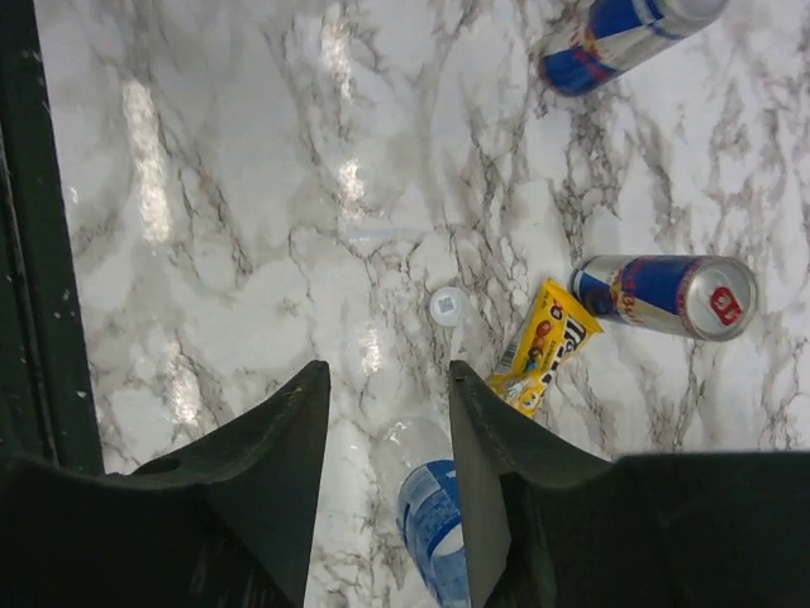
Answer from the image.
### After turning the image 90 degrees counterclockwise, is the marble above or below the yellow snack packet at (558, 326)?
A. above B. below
B

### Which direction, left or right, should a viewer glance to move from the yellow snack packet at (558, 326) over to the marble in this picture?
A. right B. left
B

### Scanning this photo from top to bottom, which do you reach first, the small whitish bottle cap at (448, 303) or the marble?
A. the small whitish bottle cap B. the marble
B

